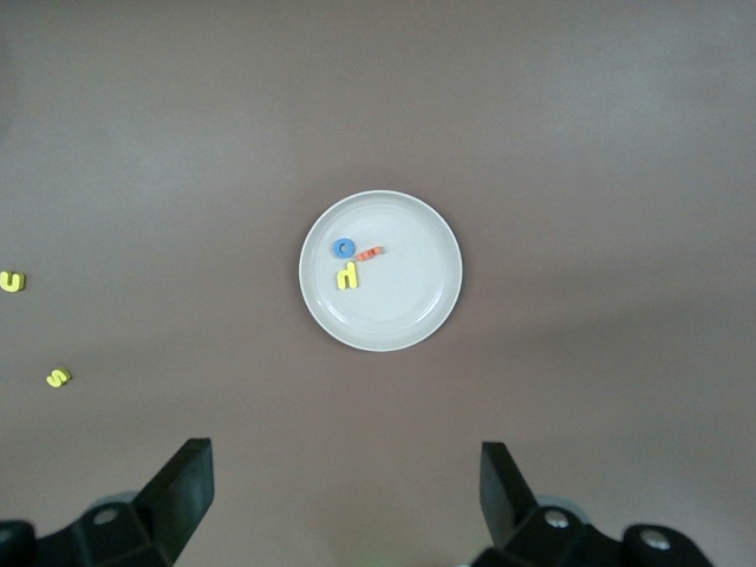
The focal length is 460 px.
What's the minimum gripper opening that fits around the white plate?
I'd estimate 7.8 inches.

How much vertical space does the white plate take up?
Its top is 0.7 inches up.

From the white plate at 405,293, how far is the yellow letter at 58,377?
That's roughly 18.4 inches.

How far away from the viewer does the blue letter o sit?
It's about 22.3 inches away.

